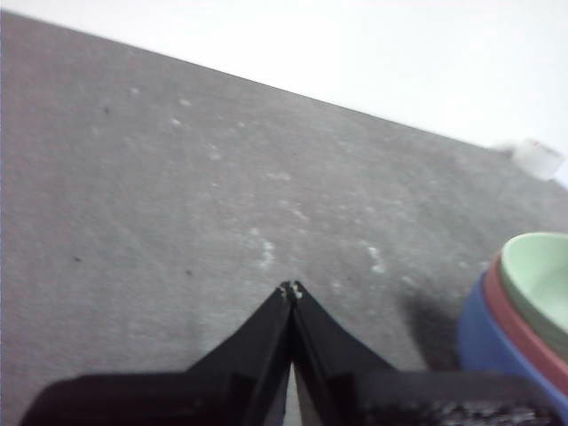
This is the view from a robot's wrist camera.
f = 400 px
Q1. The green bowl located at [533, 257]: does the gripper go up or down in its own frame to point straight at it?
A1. down

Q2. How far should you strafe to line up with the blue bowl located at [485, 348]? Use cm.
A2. right: 12.4 cm

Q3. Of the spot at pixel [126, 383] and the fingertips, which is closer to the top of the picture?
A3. the fingertips

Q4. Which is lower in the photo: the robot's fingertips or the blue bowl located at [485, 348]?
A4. the blue bowl located at [485, 348]

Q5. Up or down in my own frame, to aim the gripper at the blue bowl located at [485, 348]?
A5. down

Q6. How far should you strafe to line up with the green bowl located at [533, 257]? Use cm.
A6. right: 18.9 cm

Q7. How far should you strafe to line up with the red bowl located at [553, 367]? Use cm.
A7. right: 14.1 cm

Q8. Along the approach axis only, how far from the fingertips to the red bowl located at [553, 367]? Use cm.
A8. roughly 5.9 cm

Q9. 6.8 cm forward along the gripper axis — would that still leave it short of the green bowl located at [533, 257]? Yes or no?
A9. yes

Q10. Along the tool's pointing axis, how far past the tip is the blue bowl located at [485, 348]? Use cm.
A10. roughly 9.6 cm

